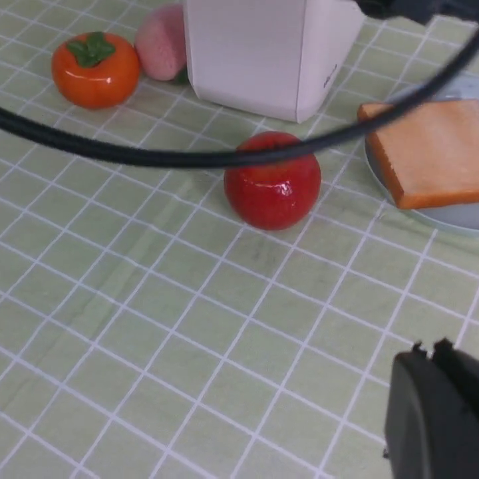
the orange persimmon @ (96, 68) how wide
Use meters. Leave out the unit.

0.090

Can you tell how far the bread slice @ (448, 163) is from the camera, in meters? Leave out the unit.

0.497

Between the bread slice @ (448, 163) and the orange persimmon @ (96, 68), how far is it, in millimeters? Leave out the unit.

340

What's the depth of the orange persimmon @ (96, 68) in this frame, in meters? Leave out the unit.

0.601

